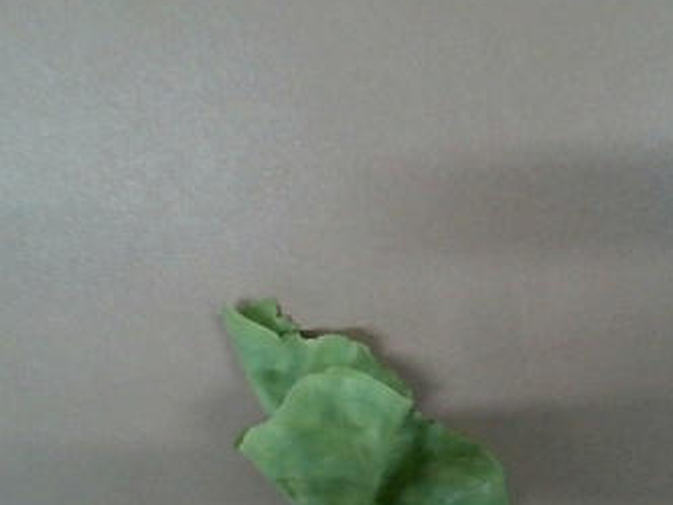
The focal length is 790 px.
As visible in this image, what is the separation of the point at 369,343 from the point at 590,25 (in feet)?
0.398

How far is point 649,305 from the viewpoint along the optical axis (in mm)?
247

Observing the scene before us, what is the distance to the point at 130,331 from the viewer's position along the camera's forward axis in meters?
0.263

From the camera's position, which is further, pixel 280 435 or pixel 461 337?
pixel 461 337

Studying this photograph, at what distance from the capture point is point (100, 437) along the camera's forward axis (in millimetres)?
267

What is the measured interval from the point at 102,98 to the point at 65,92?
11 millimetres

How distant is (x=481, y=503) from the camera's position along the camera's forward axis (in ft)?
0.788

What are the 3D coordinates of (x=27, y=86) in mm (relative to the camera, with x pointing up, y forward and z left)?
(51, 258, 95)

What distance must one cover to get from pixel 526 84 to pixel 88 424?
0.181m

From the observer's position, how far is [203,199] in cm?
25.7

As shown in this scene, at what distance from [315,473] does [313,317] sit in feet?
0.174

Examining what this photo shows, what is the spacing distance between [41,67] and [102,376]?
0.099 meters

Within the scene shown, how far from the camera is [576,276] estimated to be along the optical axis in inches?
9.79

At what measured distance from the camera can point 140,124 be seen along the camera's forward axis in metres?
0.256

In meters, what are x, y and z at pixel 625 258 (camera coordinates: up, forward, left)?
(-0.002, 0.247, -0.093)

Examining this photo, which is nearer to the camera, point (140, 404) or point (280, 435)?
point (280, 435)

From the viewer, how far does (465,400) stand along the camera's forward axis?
0.839ft

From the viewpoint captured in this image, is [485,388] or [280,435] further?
[485,388]

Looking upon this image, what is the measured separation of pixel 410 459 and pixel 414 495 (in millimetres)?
12

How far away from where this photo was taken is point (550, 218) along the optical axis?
0.813ft

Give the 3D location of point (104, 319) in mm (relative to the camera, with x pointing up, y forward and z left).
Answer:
(-22, 263, 75)
